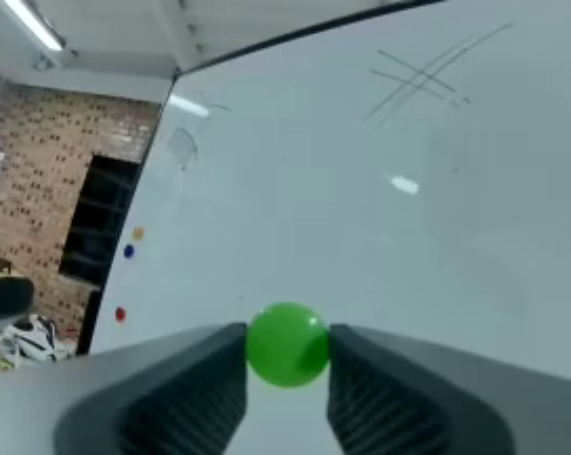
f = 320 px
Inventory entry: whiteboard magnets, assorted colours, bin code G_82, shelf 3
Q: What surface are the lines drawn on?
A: A whiteboard.
Q: If you measured straight from the small green magnet located at x=288, y=342 to the spot at pixel x=231, y=252 with a ruler, what would you get (millimeters)? Answer in a sentence.
A: distance from the small green magnet located at x=288, y=342 to the spot at pixel x=231, y=252 is roughly 363 millimeters
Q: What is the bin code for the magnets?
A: G_82
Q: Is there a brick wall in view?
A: Yes, on the left.
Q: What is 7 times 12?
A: 84
Q: the spot at pixel x=231, y=252 or the small green magnet located at x=288, y=342 nearer to camera
Answer in a sentence.
A: Between the small green magnet located at x=288, y=342 and the spot at pixel x=231, y=252, the nearer to the camera turns out to be the small green magnet located at x=288, y=342.
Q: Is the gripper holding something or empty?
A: The gripper is holding a round green object.
Q: Tell me the distance between the spot at pixel x=80, y=256 and the spot at pixel x=175, y=263. Use millimeters. Answer in a sentence.
A: The straight-line distance between the spot at pixel x=80, y=256 and the spot at pixel x=175, y=263 is 1503 millimeters.
Q: What's the distance to the spot at pixel x=569, y=152 from the camera position (millimeters)? Answer in a sentence.
A: Looking through the camera, the spot at pixel x=569, y=152 is about 247 millimeters away.
